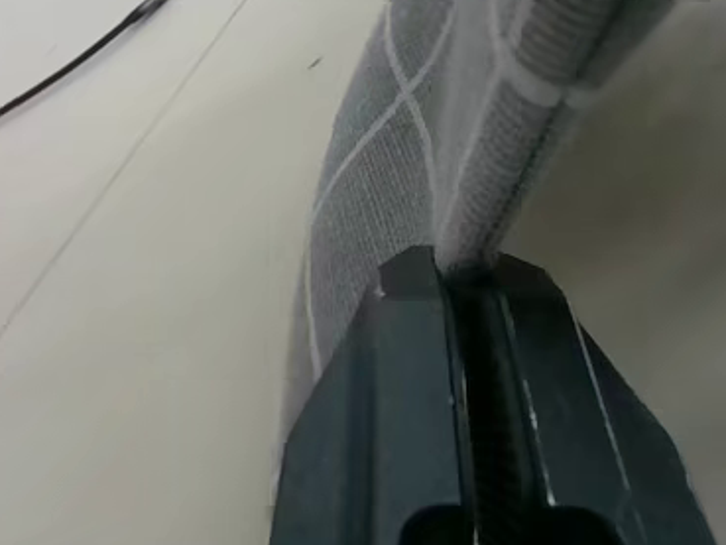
(1) Depth estimate for the spot at pixel (x=396, y=34), please. [inches]
Solution: 4.9
(2) How far back from the lens is the spot at pixel (x=510, y=58)? [inches]
Solution: 2.4
(3) Determine whether the spot at pixel (x=60, y=246) is positioned farther from the camera than the spot at pixel (x=528, y=121).
Solution: Yes.
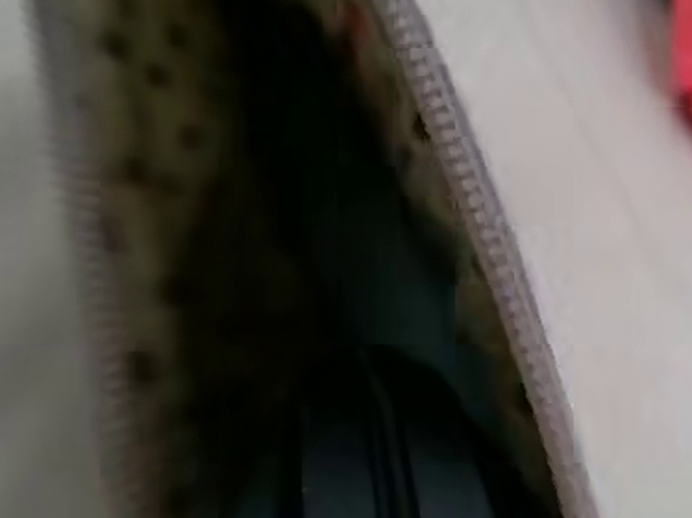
(4) Depth estimate for the spot at pixel (x=513, y=409), please. [inches]
Solution: 2.9
(5) How far back from the lens is the spot at pixel (x=285, y=509)? [inches]
Solution: 2.6
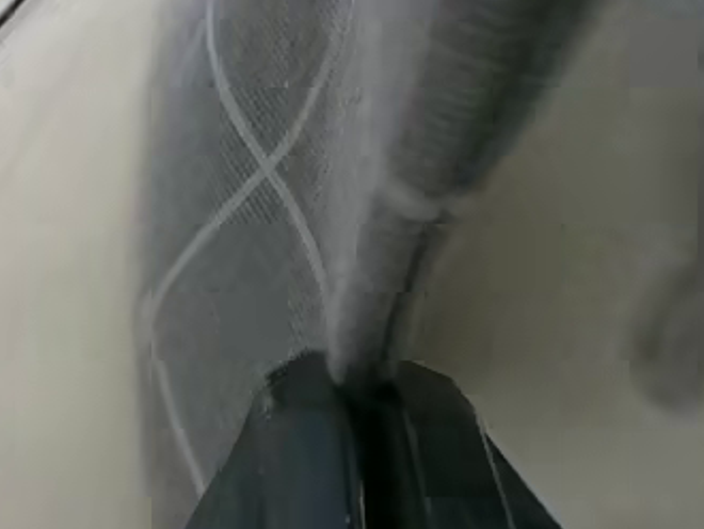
(6) Depth estimate for the spot at pixel (x=436, y=442), please. [inches]
Solution: 2.8
(7) How far back from the lens is the spot at pixel (x=50, y=1)? [inches]
Solution: 14.6
